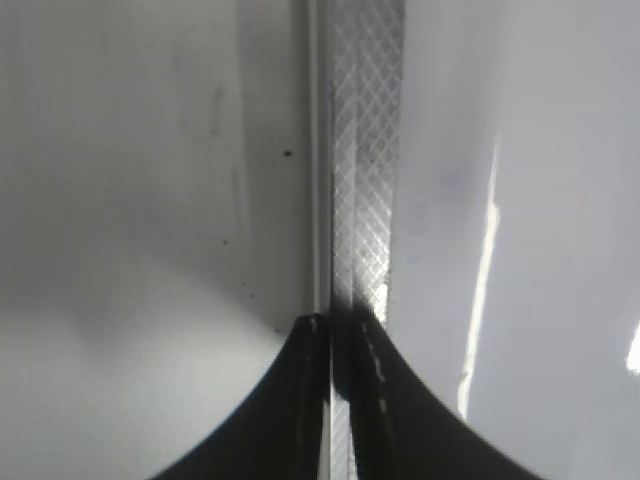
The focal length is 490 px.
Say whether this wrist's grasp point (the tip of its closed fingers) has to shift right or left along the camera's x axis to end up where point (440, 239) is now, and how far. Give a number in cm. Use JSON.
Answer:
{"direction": "right", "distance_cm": 3.0}

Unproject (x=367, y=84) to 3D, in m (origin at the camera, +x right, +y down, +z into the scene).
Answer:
(0.010, -0.030, 0.106)

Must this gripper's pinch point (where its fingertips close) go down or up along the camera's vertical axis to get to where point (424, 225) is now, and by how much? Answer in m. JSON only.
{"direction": "up", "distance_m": 0.031}

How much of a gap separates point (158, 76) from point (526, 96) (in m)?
0.088

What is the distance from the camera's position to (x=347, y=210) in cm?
11.3

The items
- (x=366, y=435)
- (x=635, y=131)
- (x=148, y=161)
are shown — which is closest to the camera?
(x=366, y=435)

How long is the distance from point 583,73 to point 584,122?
0.042 feet

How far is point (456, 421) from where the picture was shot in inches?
2.93

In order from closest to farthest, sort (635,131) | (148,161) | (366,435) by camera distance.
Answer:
1. (366,435)
2. (148,161)
3. (635,131)

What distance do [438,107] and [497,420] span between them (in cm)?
10.8

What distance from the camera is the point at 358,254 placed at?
0.117 m

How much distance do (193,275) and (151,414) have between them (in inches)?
1.60

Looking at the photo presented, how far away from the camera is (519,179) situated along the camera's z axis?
0.432 ft

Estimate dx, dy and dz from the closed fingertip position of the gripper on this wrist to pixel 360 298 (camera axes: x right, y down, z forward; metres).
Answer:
(0.008, -0.013, 0.000)

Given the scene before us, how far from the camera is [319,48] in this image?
0.106m

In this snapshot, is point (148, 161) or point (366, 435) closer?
point (366, 435)

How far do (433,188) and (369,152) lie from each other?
0.024 metres

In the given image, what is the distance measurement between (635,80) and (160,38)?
0.119m

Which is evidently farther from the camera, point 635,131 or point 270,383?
point 635,131

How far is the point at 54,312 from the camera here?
0.115m

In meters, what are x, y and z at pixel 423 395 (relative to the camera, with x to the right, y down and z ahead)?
(0.017, 0.029, 0.083)

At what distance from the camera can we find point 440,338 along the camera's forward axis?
5.71 inches

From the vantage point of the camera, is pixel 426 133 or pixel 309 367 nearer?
pixel 309 367

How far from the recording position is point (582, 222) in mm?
142

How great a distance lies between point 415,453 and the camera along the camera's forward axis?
0.066 meters

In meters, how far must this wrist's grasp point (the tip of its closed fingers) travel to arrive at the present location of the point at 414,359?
0.037

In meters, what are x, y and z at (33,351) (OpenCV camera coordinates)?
(-0.066, 0.030, 0.115)
